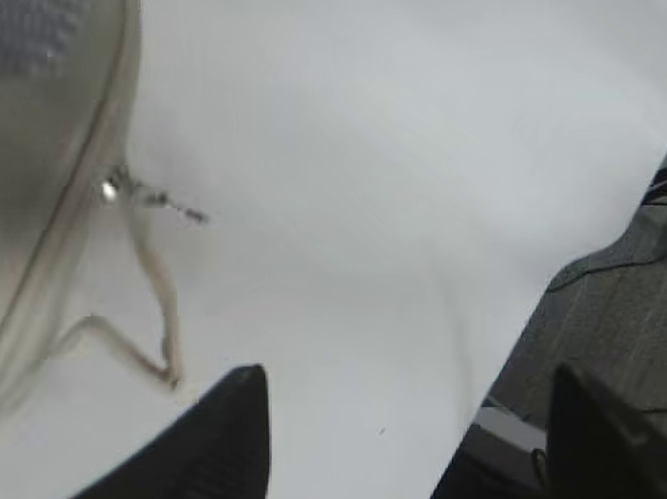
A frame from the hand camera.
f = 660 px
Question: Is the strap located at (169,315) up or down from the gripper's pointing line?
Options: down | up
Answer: down

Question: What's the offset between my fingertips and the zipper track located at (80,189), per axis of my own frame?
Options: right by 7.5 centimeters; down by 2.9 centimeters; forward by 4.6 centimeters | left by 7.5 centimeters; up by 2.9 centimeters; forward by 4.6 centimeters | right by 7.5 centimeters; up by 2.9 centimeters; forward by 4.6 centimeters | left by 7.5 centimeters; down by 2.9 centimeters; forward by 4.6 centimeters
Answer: left by 7.5 centimeters; up by 2.9 centimeters; forward by 4.6 centimeters

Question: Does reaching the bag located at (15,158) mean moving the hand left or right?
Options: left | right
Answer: left

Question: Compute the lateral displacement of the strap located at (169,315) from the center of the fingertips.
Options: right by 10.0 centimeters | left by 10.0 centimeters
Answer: left by 10.0 centimeters

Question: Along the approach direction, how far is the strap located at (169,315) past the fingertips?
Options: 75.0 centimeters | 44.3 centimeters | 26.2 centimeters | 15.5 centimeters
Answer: 15.5 centimeters

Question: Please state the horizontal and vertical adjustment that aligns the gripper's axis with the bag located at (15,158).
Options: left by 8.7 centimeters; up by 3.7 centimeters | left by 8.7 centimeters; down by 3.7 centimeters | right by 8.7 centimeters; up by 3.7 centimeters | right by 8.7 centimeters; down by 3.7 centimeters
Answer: left by 8.7 centimeters; up by 3.7 centimeters

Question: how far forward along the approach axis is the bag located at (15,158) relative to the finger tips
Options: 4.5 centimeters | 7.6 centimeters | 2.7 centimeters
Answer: 4.5 centimeters

